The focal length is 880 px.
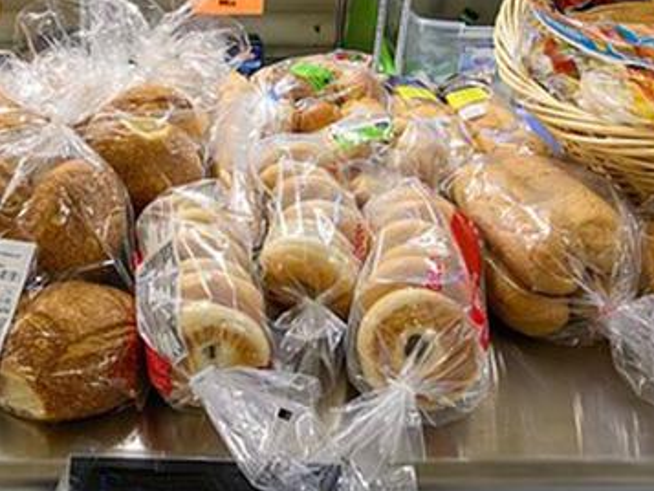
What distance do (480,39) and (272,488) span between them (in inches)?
89.3

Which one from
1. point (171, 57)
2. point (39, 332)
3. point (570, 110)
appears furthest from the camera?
point (171, 57)

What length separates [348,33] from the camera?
10.9 ft

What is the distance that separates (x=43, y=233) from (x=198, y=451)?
23 centimetres

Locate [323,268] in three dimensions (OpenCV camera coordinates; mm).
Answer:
(-7, 18, 778)

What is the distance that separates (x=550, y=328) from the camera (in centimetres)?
89

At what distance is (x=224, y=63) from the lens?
3.78 feet

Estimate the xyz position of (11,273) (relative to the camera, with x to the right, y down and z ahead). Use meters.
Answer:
(-0.27, 0.03, 0.72)

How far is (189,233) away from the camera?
0.76 meters

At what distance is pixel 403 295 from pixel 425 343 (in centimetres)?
4

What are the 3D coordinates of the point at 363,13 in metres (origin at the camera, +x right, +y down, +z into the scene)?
(0.12, -0.83, 3.13)

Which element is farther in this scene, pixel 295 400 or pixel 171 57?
pixel 171 57

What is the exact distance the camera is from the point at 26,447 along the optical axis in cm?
70

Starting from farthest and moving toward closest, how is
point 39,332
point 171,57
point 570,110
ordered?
1. point 171,57
2. point 570,110
3. point 39,332

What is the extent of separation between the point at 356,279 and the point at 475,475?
0.18 m

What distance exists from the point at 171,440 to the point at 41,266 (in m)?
0.19

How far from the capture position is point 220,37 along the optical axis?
1.23 metres

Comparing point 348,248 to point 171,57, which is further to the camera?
point 171,57

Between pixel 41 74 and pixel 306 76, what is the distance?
33 centimetres

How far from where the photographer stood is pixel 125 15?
1176mm

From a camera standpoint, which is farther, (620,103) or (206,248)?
(620,103)

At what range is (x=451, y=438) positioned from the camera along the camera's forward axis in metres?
0.78

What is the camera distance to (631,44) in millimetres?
1001
